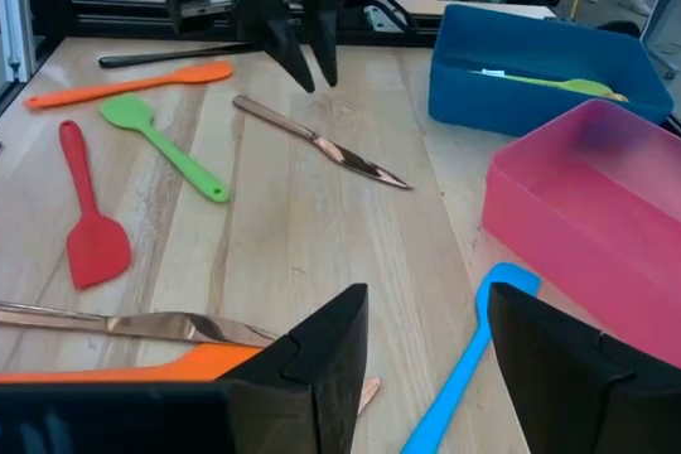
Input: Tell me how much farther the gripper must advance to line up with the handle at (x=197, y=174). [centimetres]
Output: about 26.0 cm
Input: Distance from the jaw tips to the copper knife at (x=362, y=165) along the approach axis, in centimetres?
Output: about 30.2 cm
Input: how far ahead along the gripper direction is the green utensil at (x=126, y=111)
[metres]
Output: about 0.336 m
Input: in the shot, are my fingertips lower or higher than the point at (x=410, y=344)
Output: higher
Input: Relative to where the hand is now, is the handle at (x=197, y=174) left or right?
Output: left
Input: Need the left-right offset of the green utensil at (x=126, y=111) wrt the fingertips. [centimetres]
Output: 28.1 cm left
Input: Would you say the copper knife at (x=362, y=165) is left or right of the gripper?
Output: left
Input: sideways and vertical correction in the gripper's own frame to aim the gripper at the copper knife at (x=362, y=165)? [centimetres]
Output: 3.6 cm left, 2.7 cm down
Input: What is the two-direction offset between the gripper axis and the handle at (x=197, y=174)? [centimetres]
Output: 18.1 cm left, 2.6 cm down
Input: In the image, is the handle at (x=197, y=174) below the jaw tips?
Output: no
